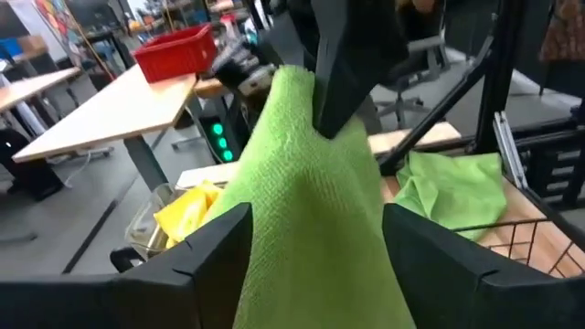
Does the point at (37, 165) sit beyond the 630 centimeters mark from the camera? Nope.
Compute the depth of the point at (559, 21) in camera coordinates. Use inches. 83.2
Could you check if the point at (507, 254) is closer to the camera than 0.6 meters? Yep.
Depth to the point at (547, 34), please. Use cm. 221.2
